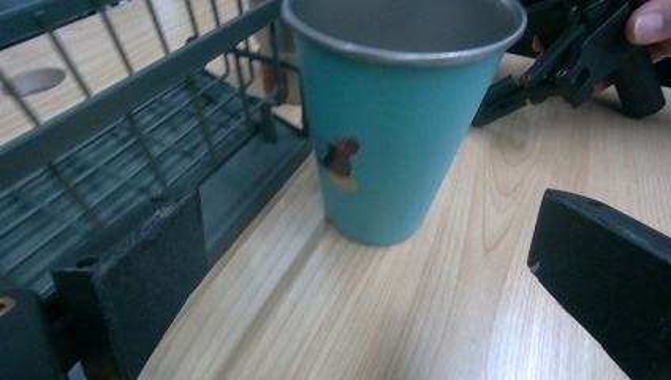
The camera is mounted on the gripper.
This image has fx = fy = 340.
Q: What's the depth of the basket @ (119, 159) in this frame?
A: 208 millimeters
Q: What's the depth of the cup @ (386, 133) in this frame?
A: 121 millimeters
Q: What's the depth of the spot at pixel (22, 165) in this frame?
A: 91 millimeters
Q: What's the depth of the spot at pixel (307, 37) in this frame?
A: 105 millimeters
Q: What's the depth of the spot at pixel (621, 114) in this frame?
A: 267 millimeters
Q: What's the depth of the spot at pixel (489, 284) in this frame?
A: 171 millimeters
